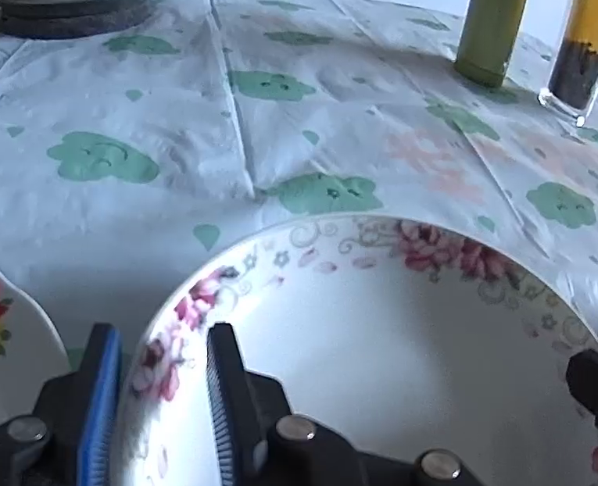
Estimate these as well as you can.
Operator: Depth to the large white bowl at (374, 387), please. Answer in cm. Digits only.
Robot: 16.0
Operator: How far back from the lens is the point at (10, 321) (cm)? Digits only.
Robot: 12.7
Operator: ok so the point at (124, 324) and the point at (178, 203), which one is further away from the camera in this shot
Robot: point at (178, 203)
